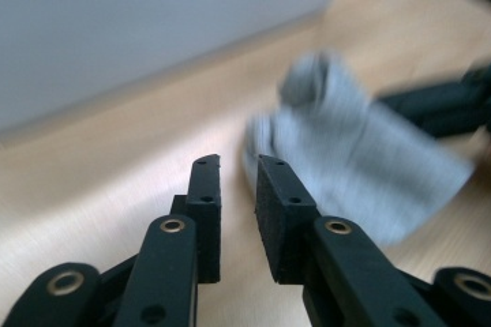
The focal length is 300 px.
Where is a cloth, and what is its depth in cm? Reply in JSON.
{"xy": [381, 177], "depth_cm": 12.4}
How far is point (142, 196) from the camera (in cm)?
13.4
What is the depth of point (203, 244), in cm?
7.7
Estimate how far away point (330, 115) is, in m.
0.129
